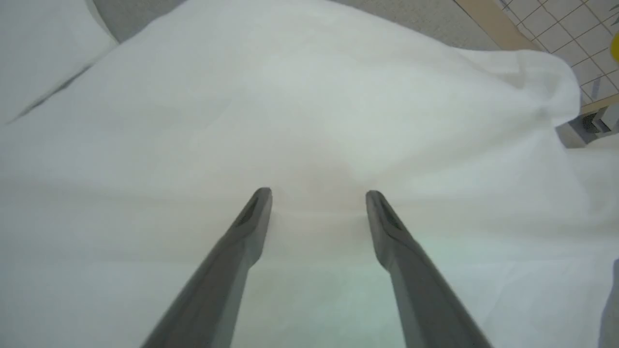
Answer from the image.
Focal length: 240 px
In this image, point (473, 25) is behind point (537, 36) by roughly 3.8 inches.
